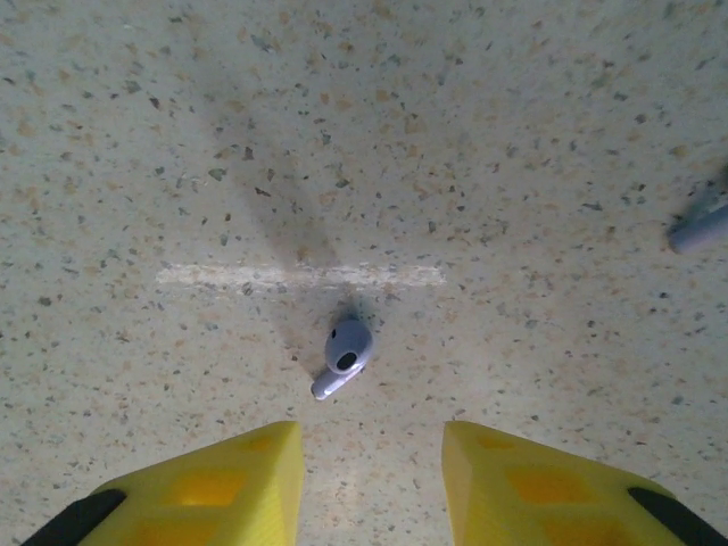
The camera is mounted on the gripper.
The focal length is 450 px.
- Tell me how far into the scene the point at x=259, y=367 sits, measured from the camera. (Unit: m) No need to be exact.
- About 0.14 metres
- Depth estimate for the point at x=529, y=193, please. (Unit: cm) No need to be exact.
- About 11 centimetres
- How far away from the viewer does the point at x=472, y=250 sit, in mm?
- About 122 millimetres
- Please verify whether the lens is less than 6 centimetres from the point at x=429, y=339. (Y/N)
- N
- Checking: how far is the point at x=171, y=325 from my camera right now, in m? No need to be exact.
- About 0.14 metres
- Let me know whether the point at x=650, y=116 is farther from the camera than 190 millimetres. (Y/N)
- N
